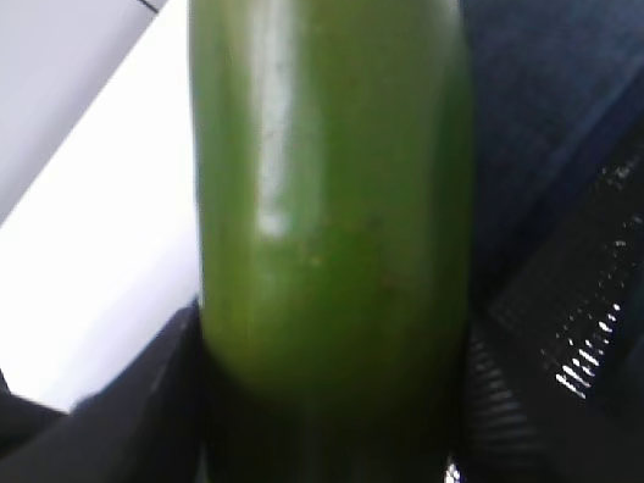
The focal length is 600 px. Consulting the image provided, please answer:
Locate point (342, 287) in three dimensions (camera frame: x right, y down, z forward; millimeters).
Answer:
(3, 7, 92)

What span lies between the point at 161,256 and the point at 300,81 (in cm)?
41.0

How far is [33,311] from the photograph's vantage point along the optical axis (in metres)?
0.552

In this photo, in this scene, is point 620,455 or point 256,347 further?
point 256,347

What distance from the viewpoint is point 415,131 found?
0.088 m

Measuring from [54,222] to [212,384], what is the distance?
535 mm

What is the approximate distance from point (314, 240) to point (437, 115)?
0.027 meters

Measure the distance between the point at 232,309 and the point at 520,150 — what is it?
0.071 m

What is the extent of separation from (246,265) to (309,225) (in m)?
0.013

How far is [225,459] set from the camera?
10.8 centimetres

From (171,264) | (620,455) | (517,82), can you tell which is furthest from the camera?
(171,264)

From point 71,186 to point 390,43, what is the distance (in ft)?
1.850

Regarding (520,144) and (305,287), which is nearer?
(305,287)

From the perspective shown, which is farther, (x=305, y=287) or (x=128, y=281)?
(x=128, y=281)

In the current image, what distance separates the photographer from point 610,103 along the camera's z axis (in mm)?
121

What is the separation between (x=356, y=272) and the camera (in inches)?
3.59

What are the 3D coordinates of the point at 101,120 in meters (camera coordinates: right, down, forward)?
(-0.218, -0.121, 0.597)

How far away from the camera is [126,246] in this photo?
50.5 cm

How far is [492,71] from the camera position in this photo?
139 mm

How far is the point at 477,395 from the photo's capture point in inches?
3.80

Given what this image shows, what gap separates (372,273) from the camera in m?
0.092

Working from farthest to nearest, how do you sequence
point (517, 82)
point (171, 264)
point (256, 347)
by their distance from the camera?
point (171, 264) > point (517, 82) > point (256, 347)

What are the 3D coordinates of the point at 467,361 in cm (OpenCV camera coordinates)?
(2.4, 2.0, 10.1)
